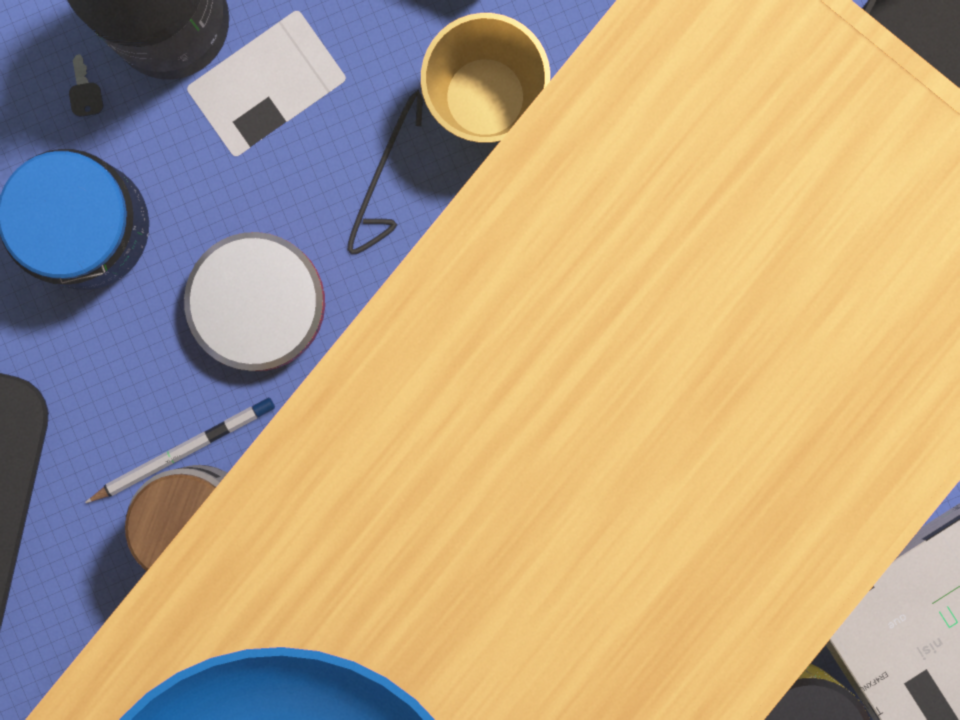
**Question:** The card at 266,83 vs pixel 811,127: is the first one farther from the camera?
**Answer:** yes

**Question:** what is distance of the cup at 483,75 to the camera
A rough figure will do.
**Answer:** Somewhere near 1.6 meters.

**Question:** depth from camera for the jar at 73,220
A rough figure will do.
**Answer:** It's 1.5 meters away.

